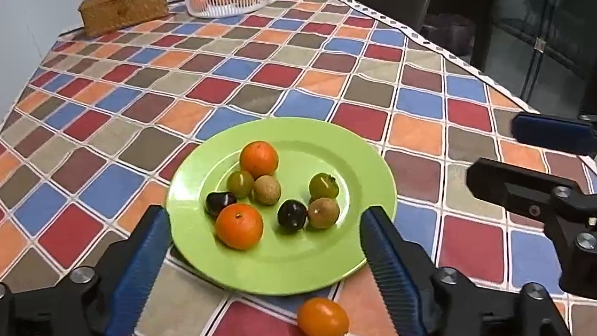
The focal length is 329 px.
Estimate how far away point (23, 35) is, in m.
1.42
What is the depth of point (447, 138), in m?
0.37
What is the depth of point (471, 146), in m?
0.35
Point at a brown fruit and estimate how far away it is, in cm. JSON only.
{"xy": [323, 213], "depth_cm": 27.1}
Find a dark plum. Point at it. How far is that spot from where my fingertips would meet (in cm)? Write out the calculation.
Where the fingertips would meet: at (264, 211), depth ~ 13.1 cm
Dark plum: at (291, 215), depth ~ 27.2 cm
Ahead = object depth - fingertip depth = 27.2 - 13.1 = 14.1 cm
Right of the fingertips ~ 2.3 cm
Down from the fingertips ~ 4.2 cm
Straight-line distance = sqrt(ahead**2 + right**2 + down**2) = sqrt(14.1**2 + 2.3**2 + 4.2**2) = 14.9 cm
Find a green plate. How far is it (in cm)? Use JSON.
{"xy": [311, 259], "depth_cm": 25.0}
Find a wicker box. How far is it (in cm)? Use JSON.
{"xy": [123, 13], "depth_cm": 82.8}
